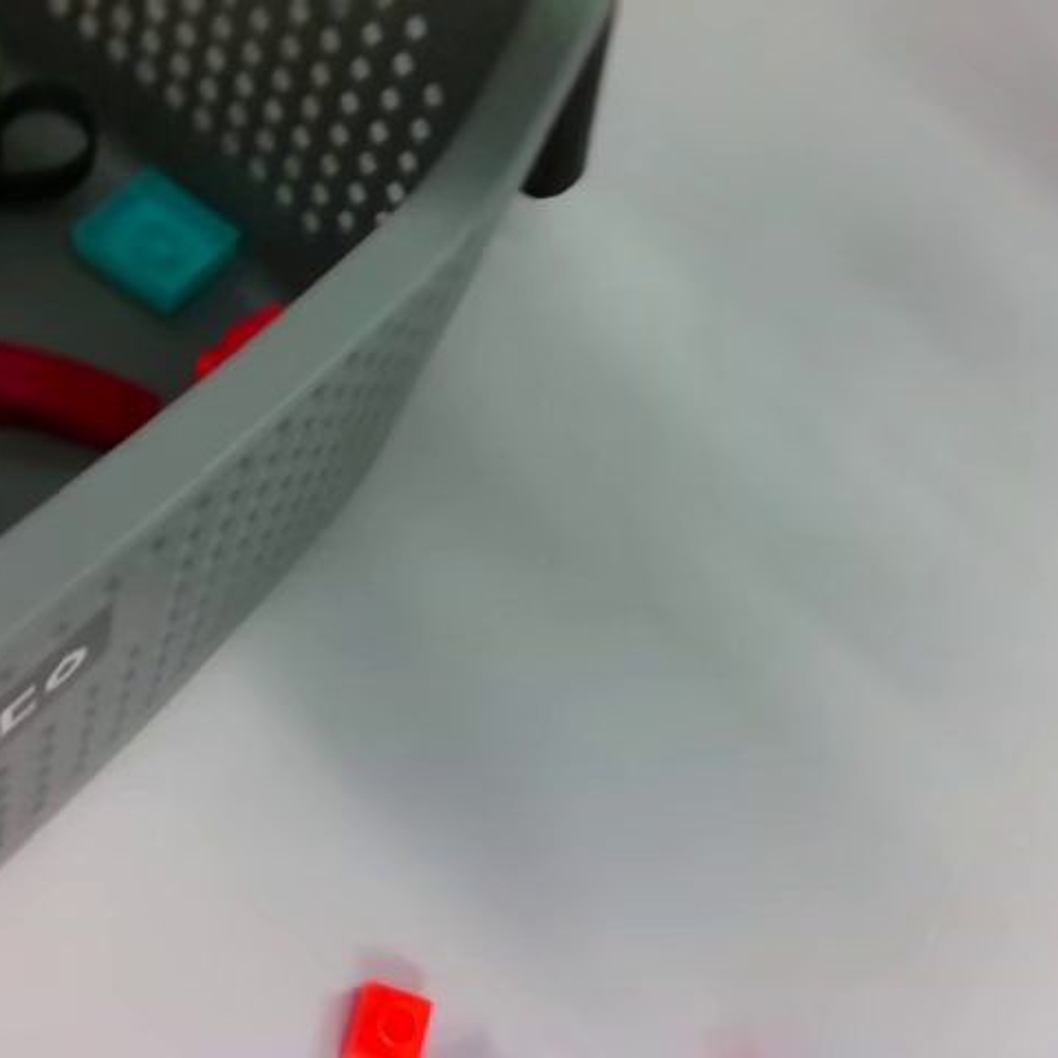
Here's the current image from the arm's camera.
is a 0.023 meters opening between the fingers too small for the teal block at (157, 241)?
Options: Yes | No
Yes
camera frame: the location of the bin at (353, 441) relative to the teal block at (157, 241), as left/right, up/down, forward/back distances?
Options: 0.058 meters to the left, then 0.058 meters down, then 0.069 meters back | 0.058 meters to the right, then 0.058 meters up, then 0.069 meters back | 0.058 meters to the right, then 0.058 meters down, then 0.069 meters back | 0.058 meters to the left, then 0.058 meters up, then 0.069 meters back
0.058 meters to the right, then 0.058 meters down, then 0.069 meters back
